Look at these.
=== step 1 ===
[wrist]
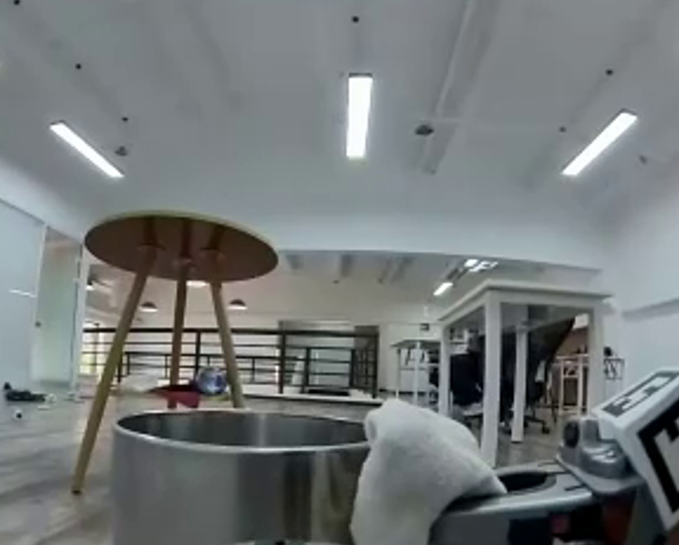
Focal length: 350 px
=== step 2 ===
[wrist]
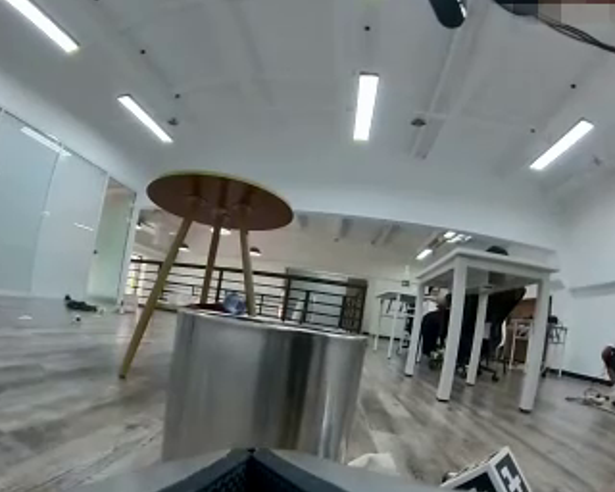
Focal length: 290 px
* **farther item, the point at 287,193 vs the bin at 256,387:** the point at 287,193
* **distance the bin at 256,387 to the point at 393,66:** 4.4 m
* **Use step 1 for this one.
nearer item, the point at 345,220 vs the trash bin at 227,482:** the trash bin at 227,482
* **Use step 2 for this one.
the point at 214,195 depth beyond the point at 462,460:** 0.4 m
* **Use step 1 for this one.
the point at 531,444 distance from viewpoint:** 1.9 m
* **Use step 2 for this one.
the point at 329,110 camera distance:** 4.7 m
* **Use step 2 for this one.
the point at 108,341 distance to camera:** 1.3 m
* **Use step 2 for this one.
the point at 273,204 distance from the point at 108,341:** 1.2 m
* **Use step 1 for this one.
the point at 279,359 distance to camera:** 4.8 m
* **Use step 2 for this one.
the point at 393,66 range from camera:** 3.7 m
